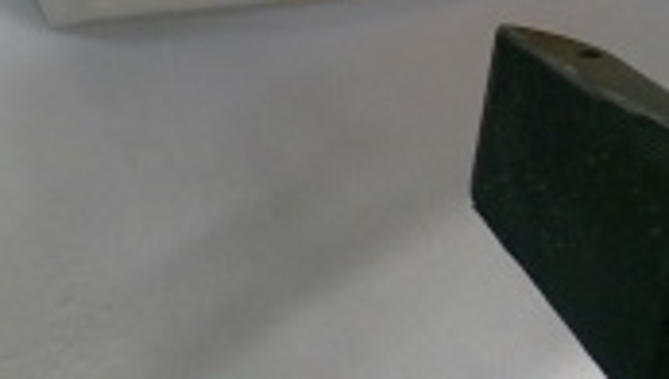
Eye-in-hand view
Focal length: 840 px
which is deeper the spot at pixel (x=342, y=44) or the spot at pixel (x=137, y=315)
the spot at pixel (x=342, y=44)
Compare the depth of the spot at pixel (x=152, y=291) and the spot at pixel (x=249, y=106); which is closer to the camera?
the spot at pixel (x=152, y=291)
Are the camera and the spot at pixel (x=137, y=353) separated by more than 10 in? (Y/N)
N
